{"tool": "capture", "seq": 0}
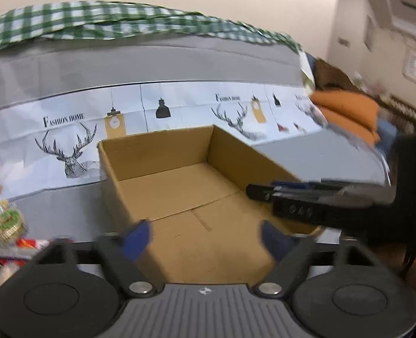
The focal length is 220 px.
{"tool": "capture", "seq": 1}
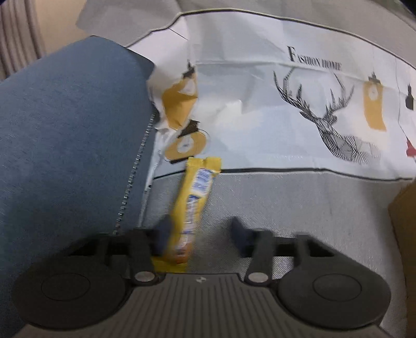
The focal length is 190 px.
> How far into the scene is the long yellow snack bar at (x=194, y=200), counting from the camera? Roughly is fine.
Somewhere near 0.16 m.
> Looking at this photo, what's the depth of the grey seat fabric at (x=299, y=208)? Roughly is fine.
Approximately 0.18 m.
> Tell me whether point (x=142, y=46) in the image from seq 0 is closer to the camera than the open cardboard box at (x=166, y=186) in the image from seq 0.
no
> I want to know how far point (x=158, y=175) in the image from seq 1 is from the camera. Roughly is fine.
Point (x=158, y=175) in the image from seq 1 sits about 0.23 m away.
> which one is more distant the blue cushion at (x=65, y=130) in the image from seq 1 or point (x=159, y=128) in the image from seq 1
Point (x=159, y=128) in the image from seq 1 is further away.
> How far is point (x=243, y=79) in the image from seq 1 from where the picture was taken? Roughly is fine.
I'd say 0.28 m.
